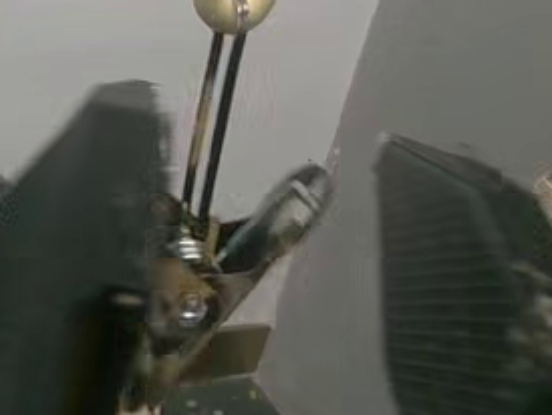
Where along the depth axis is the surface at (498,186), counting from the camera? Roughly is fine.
9cm

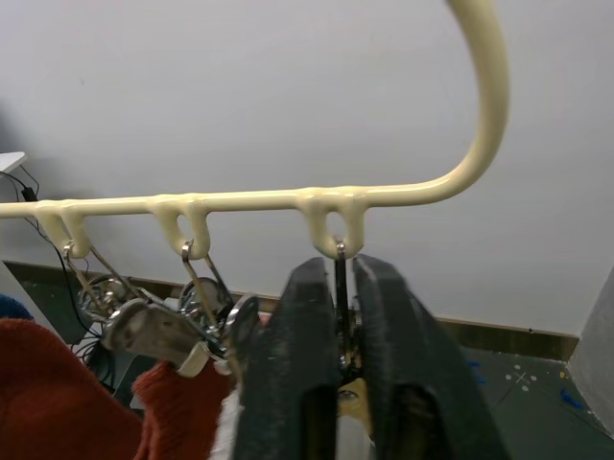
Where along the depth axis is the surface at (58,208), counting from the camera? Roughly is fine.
12cm

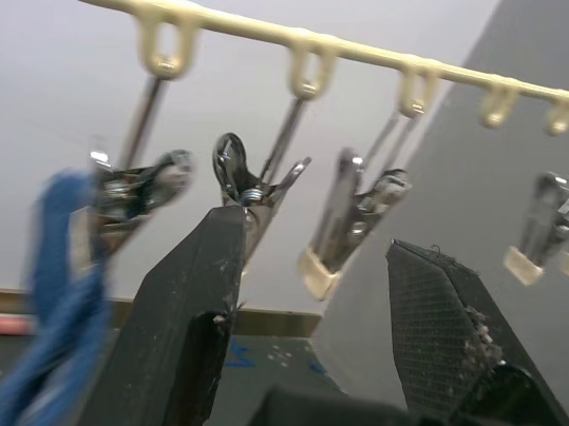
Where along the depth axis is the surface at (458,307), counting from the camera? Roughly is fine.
7cm

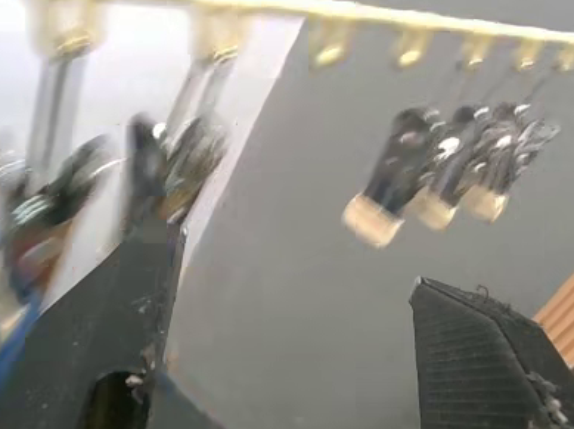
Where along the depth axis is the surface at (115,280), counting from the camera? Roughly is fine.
8cm

